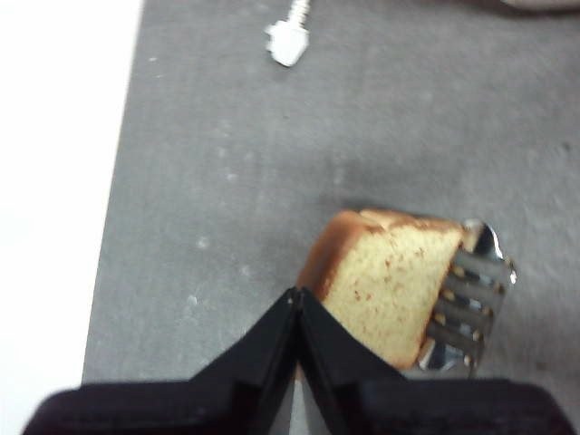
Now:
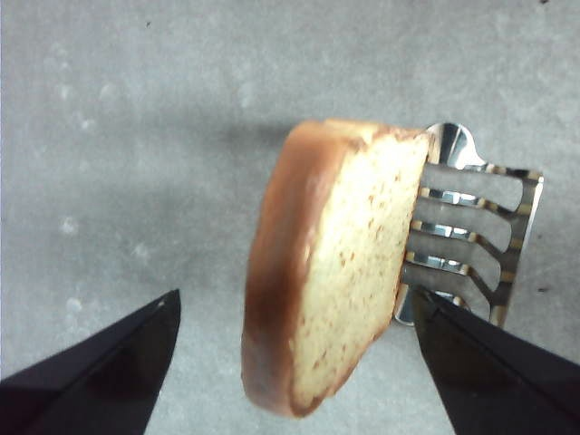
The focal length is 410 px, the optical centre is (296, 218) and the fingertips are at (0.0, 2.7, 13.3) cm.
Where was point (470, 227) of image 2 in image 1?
[485, 304]
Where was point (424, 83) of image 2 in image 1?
[467, 190]
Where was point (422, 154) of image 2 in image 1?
[452, 241]
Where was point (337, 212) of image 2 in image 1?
[353, 265]
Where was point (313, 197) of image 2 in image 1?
[337, 253]
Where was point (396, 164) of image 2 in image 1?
[417, 244]
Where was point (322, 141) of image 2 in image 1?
[349, 223]
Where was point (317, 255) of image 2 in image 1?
[335, 286]
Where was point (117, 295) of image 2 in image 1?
[222, 300]
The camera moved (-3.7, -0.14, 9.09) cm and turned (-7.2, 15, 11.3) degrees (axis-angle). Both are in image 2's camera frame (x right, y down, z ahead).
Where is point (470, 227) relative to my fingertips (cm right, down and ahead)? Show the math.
In image 1: (485, 304)
Lens distortion: small
Corrected for the turn = (485, 304) rotated by (7.2, -15, -11.3) degrees = (372, 222)
Disparity in x = 372 - 470 = -98 px
Pixels from centre = 372 - 296 = 76 px
Depth = (focal length * move right - pixels from centre * move ahead) / disparity = (410 * (-3.7) - 76 * 9.09) / (-98) = (-1517 - 690.84) / (-98) = -2207.84 / (-98) = 22.5 cm
Right of the camera = (x - centre x) * depth / focal length = (470 - 296) * 22.5 / 410 = 9.5 cm
Down from the camera = (y - centre y) * depth / focal length = (227 - 218) * 22.5 / 410 = 0.5 cm
From the fingertips = (right, down, depth) - fingertips = (9.5, 0.5, 22.5) - (0.0, 2.7, 13.3) = (9.5, -2.2, 9.2) cm
If I closed now, would that point be between the fingertips? no
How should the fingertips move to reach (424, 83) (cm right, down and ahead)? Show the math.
In image 1: (467, 190)
Lens distortion: small
Corrected for the turn = (467, 190) rotated by (7.2, -15, -11.3) degrees = (341, 120)
Disparity in x = 341 - 424 = -83 px
Pixels from centre = 341 - 296 = 45 px
Depth = (focal length * move right - pixels from centre * move ahead) / disparity = (410 * (-3.7) - 45 * 9.09) / (-83) = (-1517 - 409.05) / (-83) = -1926.05 / (-83) = 23.2 cm
Right of the camera = (x - centre x) * depth / focal length = (424 - 296) * 23.2 / 410 = 7.2 cm
Down from the camera = (y - centre y) * depth / focal length = (83 - 218) * 23.2 / 410 = -7.6 cm
From the fingertips = (right, down, depth) - fingertips = (7.2, -7.6, 23.2) - (0.0, 2.7, 13.3) = (7.2, -10.3, 9.9) cm
If I closed now, would that point be between the fingertips? no
